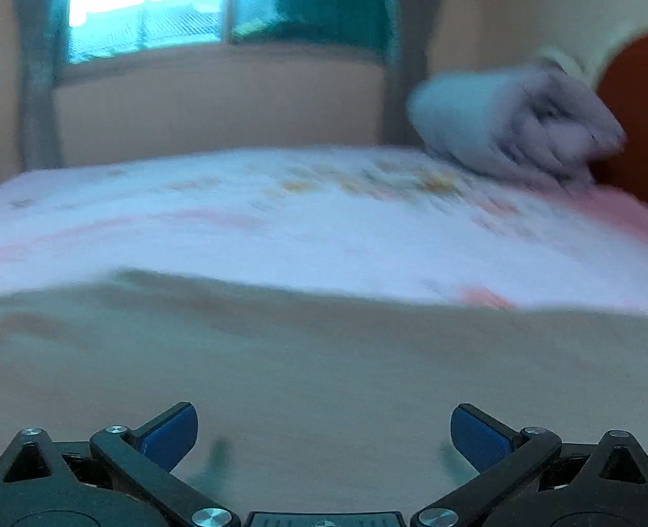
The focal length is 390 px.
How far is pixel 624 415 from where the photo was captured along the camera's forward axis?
0.19m

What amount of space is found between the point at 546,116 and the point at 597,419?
92.8 cm

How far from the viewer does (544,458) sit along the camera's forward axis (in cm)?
7.3

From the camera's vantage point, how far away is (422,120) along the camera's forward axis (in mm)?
1235

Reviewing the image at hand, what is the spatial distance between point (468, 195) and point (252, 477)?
2.181 ft

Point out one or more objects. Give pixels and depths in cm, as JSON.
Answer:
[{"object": "rolled grey duvet", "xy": [511, 127], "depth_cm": 82.8}, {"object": "pale floral sheet", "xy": [273, 214], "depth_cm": 53.4}]

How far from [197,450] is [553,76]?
40.80 inches

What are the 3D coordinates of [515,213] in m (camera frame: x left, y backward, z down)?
(-0.333, -0.618, -0.096)

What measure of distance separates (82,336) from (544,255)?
0.51 m

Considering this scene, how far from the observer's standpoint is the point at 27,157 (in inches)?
51.31

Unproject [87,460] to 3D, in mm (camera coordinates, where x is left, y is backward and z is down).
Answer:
(60, -74, 47)

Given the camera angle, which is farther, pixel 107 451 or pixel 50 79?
pixel 50 79

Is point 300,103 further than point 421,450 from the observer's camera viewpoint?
Yes

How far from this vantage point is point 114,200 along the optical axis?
637mm

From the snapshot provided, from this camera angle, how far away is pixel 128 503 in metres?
0.06

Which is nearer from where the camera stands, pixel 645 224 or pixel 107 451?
pixel 107 451

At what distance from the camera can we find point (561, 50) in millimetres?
1134

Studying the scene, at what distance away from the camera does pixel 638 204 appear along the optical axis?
0.84 m
